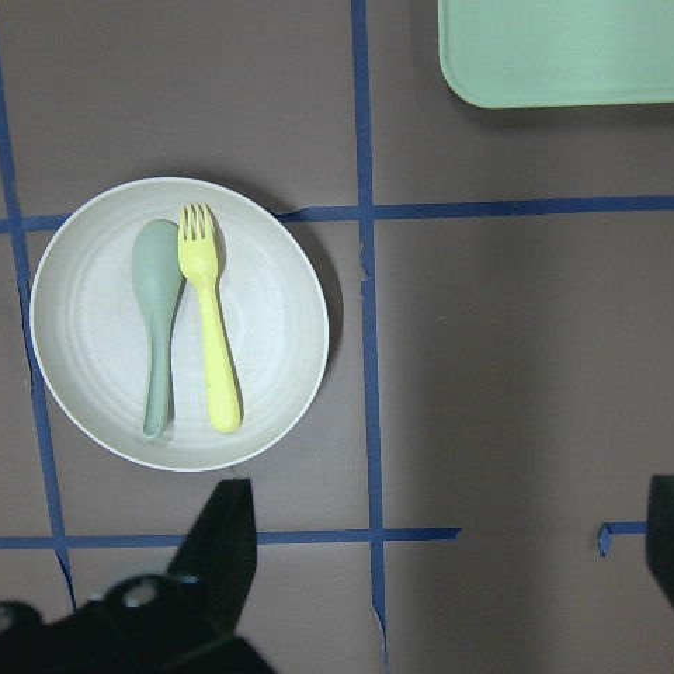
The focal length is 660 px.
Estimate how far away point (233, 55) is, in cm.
42.9
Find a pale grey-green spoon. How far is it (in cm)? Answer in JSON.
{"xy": [157, 277], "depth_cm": 44.4}
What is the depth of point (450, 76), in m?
0.42
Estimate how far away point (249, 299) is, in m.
0.46
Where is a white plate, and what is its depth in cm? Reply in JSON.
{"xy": [89, 337], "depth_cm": 46.3}
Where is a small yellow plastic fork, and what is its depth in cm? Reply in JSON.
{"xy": [198, 260], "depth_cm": 43.8}
